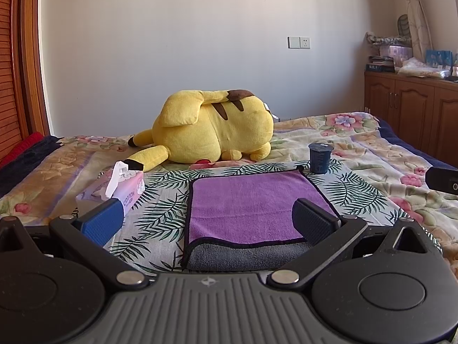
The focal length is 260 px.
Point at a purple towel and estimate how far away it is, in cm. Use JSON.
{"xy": [241, 212], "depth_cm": 47.0}
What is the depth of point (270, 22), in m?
1.635
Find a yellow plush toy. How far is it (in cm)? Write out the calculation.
Location: (198, 125)
Opposite edges: (194, 90), (200, 159)
Apparent size = √((200 - 194)² + (159 - 90)²) = 69 px
Real size ≈ 20.8 cm
Depth = focal length · real size / apparent size = 260 · 20.8 / 69 = 78.4 cm
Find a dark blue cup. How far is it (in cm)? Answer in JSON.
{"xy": [319, 150], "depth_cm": 60.1}
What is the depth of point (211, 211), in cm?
48.1
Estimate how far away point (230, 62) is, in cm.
170.3
